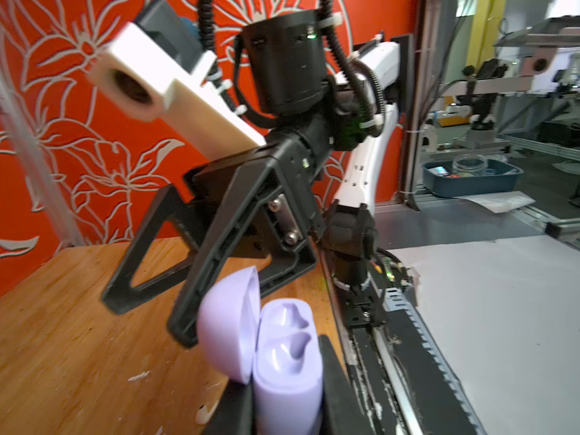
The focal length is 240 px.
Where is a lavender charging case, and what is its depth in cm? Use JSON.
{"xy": [264, 343], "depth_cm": 7.3}
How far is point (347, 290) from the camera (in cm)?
43.7
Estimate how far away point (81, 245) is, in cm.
76.5
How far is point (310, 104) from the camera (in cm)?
19.1
